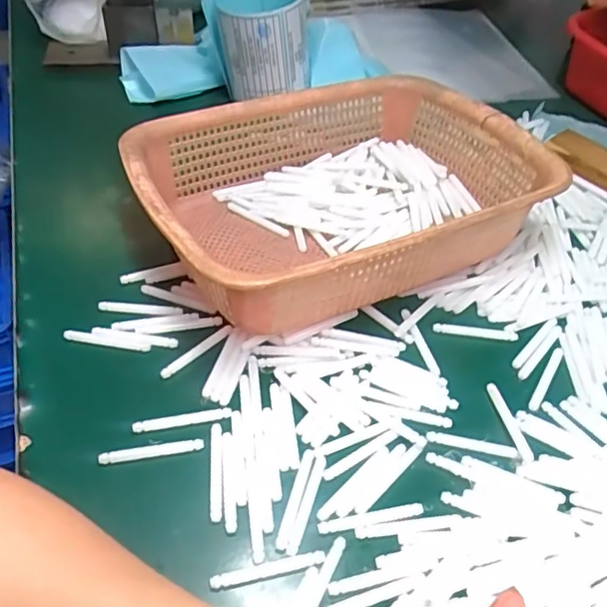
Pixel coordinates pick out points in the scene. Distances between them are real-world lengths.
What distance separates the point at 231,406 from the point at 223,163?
0.726 feet

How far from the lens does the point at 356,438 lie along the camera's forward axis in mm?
349

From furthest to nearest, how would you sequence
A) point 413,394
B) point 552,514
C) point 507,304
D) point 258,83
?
point 258,83, point 507,304, point 413,394, point 552,514

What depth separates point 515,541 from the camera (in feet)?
0.999

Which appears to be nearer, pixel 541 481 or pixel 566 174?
pixel 541 481

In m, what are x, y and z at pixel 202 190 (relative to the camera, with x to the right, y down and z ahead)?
(-0.084, -0.094, 0.489)

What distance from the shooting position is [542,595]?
28.7 cm

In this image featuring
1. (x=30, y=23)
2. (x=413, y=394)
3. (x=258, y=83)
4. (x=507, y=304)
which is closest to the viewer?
(x=413, y=394)

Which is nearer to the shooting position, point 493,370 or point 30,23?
point 493,370

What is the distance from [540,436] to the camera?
353 millimetres

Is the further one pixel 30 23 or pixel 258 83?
pixel 30 23

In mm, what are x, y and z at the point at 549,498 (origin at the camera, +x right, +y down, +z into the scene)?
(136, 108, 324)

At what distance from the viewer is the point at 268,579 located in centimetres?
29.3

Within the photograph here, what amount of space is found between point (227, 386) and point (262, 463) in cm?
5.7

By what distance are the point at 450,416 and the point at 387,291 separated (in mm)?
93

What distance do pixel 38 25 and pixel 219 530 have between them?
1.973 feet

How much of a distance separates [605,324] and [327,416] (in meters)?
0.213

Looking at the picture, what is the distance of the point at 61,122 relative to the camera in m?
0.603

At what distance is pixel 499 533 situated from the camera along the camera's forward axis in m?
0.308

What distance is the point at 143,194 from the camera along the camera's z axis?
369mm

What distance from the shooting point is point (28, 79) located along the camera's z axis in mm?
626

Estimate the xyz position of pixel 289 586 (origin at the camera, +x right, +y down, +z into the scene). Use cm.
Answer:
(-0.7, 14.0, 29.0)

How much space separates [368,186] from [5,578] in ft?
1.246
